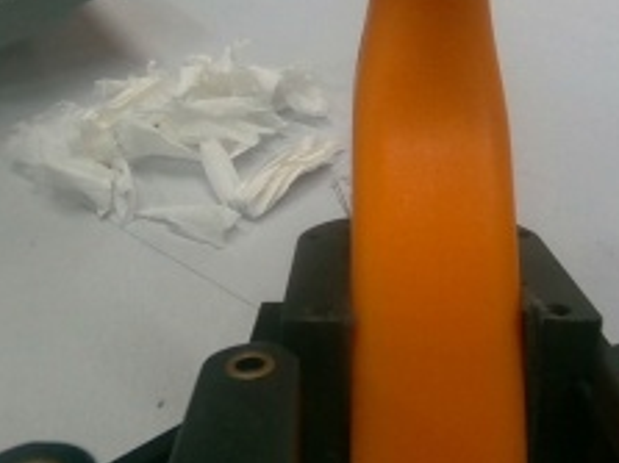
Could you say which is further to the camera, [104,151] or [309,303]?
[104,151]

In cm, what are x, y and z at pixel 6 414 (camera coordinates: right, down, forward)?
(-10.8, 6.6, 22.5)

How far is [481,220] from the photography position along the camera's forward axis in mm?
79

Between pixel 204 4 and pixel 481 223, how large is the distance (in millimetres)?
410

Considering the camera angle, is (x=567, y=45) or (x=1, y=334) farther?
(x=567, y=45)

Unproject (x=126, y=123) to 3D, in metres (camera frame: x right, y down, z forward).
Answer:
(-0.087, -0.052, 0.297)

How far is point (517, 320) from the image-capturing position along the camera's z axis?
0.252 ft

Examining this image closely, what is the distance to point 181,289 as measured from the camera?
247 mm

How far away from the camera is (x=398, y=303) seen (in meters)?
0.077

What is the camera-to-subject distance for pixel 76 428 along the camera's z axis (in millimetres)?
212

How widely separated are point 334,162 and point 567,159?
0.337 feet

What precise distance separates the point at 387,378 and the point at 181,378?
0.507ft

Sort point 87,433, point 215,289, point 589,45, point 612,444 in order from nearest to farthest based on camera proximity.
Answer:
point 612,444 < point 87,433 < point 215,289 < point 589,45

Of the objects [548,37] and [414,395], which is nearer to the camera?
[414,395]

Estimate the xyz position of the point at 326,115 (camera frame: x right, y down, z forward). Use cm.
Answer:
(0.9, -5.9, 30.8)

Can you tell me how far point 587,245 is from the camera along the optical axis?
0.211 metres

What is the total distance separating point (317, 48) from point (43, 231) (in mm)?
182

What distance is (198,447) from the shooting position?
5.9cm

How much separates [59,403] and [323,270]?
0.170 meters

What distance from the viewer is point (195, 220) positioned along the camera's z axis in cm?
26.9

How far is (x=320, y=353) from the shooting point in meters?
0.077

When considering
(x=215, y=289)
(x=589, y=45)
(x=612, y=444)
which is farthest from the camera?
(x=589, y=45)
